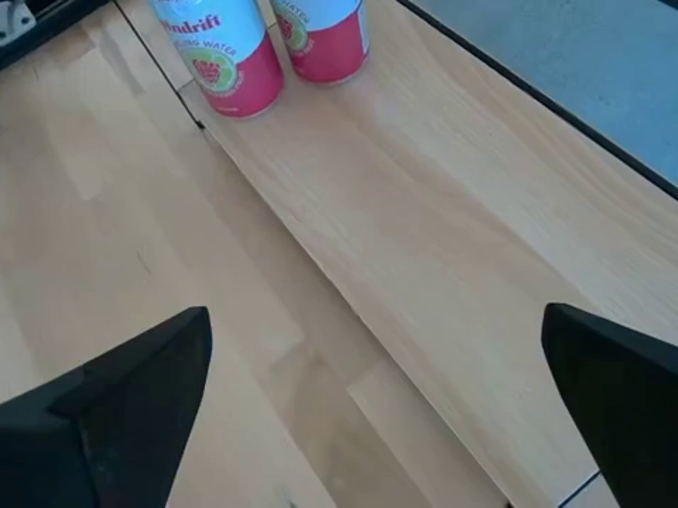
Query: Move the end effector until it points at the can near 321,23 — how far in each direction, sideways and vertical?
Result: Move the gripper 0.6 inches to the left and 3.7 inches up.
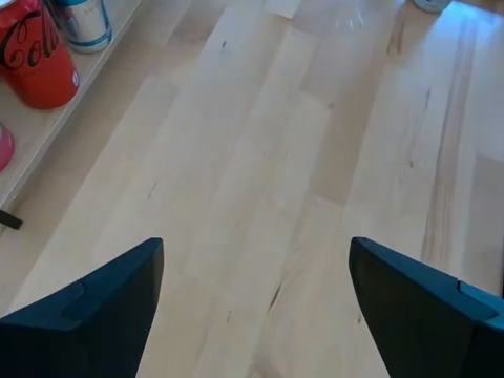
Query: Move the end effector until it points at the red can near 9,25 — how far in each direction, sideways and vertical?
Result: Move the gripper 6.7 inches to the left and 3.4 inches up.
